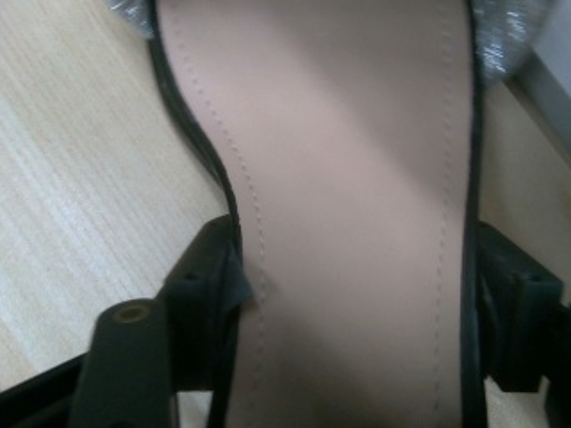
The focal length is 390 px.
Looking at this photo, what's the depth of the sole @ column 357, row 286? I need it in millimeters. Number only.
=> 79
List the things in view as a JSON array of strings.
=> ["beige-pink stitched item with dark edges", "black gripper fingers", "light wood-grain surface", "shiny clear plastic wrapping"]
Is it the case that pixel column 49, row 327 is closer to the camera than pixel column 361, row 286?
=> No.
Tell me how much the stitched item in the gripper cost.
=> I can't tell what it cost from the photo.
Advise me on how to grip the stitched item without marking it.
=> Hold it by its dark side edges with light, even pressure, and avoid scraping the smooth stitched surface.
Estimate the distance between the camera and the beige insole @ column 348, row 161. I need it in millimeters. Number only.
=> 82
